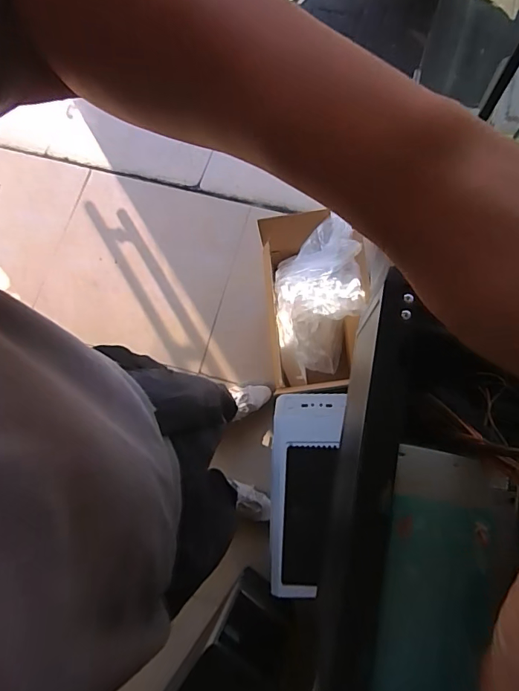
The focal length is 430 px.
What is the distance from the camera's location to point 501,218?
0.414 feet

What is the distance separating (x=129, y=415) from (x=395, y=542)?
0.251 metres

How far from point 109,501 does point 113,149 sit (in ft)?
4.876

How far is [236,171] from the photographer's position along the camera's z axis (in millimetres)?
1418

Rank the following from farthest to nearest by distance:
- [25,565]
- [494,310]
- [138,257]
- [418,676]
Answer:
[138,257] > [25,565] > [418,676] > [494,310]

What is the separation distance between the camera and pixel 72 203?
57.02 inches

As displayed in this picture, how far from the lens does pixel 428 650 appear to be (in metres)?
0.218

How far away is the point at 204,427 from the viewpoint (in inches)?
26.22

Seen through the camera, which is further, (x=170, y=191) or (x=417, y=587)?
(x=170, y=191)

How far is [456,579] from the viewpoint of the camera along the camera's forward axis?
0.220 m

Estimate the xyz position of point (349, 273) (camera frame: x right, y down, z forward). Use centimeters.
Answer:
(21.3, -17.2, 99.1)

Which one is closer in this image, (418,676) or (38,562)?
(418,676)

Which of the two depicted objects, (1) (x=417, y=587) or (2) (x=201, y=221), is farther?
(2) (x=201, y=221)

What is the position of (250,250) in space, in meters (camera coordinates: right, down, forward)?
(-0.023, -0.315, 1.394)

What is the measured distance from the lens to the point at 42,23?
187 millimetres

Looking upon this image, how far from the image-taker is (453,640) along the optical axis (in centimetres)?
21.4

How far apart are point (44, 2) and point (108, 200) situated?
1.365 m

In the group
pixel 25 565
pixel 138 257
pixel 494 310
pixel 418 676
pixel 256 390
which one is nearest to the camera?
pixel 494 310

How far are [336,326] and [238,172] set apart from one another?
69.1 cm

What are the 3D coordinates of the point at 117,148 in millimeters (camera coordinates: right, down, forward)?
(-485, -689, 1509)

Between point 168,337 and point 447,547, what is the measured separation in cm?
123.0

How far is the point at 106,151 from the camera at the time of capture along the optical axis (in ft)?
4.993

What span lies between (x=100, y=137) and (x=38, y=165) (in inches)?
8.64
